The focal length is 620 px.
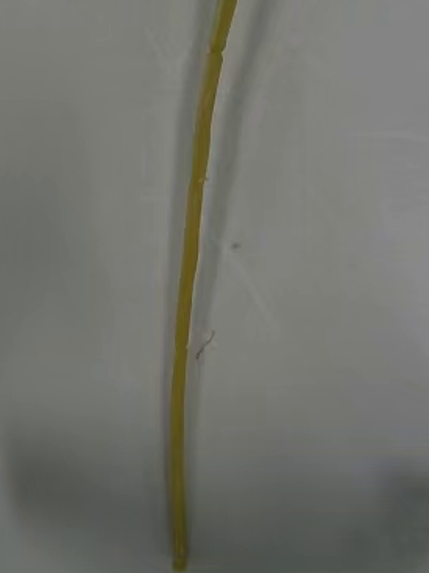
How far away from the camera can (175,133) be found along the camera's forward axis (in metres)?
0.102

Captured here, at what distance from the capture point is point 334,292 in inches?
4.31

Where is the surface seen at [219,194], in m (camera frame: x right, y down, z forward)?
(0.001, -0.016, 0.105)

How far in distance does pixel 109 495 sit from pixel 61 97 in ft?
0.262

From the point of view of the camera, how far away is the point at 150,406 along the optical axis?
0.120 m

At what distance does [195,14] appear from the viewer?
95 mm

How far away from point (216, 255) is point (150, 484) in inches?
1.98

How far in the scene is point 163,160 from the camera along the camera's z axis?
10.4 cm

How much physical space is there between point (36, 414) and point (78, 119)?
0.195ft

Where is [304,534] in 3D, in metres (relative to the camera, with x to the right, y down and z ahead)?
(0.017, 0.049, 0.127)

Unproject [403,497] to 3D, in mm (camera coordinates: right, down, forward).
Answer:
(35, 39, 122)

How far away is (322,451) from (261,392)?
16 mm

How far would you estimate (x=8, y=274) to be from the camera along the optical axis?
0.370 feet

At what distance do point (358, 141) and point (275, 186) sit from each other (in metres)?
0.015

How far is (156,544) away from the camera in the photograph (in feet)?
0.430

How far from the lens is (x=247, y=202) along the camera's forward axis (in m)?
0.105

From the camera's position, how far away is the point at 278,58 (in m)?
0.097
